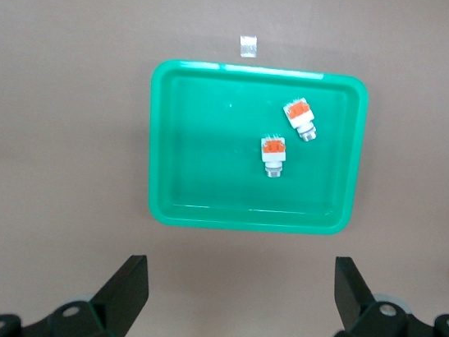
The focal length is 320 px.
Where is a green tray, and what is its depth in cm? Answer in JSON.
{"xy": [213, 110], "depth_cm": 50.9}
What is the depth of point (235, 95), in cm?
50.7
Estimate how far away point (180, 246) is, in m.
0.553
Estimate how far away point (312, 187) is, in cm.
54.6
